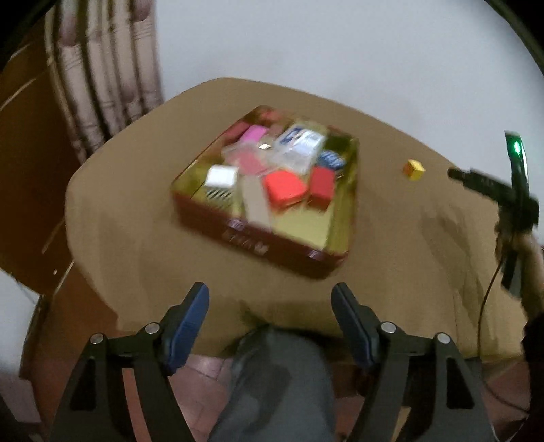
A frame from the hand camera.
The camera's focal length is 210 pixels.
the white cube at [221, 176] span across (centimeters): 3.4
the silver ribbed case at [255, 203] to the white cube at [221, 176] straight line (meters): 0.049
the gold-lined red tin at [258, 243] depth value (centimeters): 18.9
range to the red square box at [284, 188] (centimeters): 24.4
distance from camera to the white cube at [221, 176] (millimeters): 219
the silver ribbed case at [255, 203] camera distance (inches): 8.5
